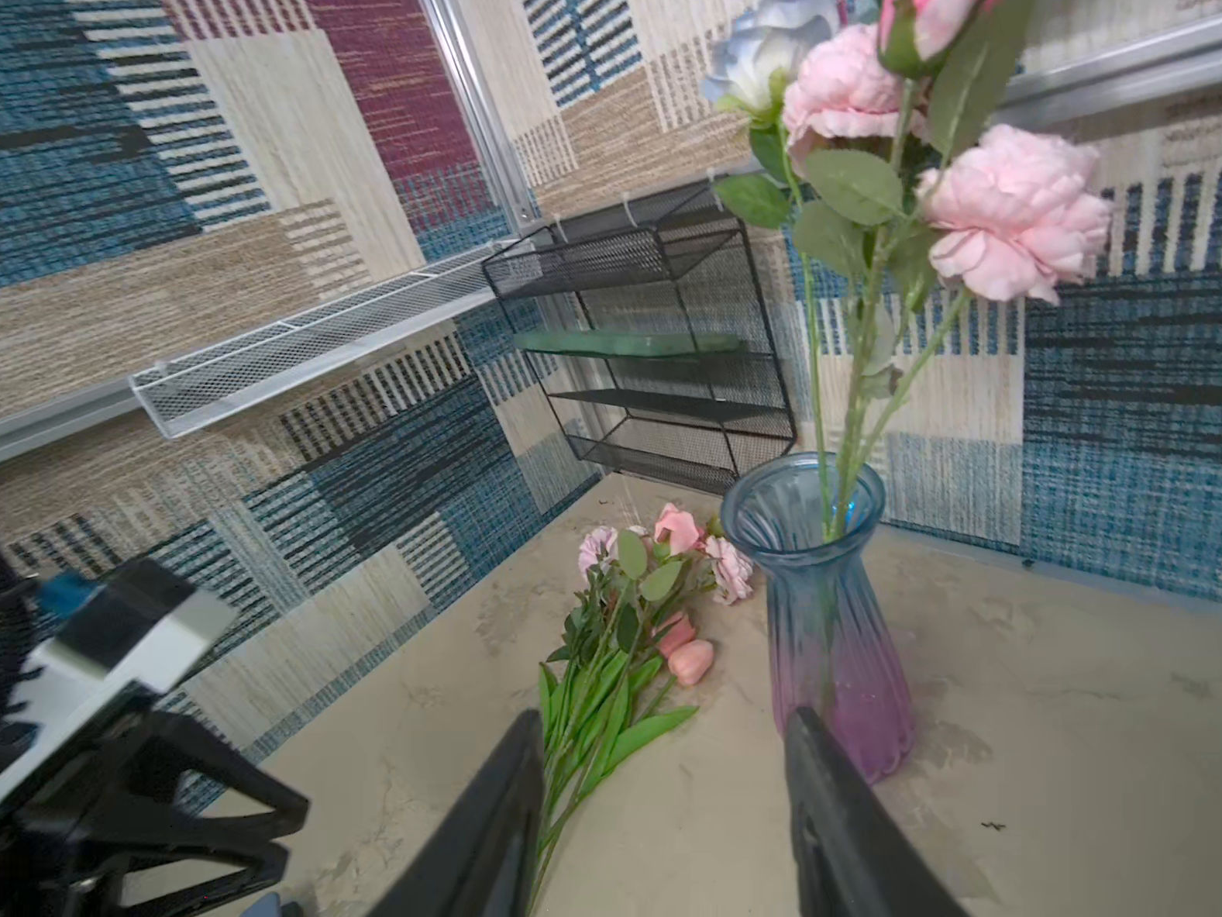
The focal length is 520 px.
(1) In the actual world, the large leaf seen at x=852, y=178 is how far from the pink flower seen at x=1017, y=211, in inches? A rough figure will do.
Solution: They're about 3 inches apart.
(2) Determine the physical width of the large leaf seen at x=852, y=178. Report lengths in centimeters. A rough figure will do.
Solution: The large leaf seen at x=852, y=178: about 4 centimeters.
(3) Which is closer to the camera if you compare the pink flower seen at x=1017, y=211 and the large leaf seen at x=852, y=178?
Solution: Looks like the pink flower.
